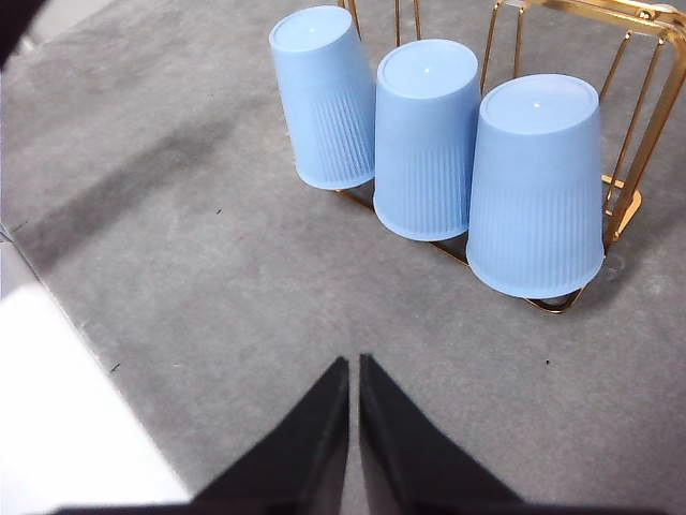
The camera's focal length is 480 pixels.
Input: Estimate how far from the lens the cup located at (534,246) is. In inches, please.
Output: Approximately 10.5 inches.
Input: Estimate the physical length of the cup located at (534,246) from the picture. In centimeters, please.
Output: 12.5 centimeters or so.
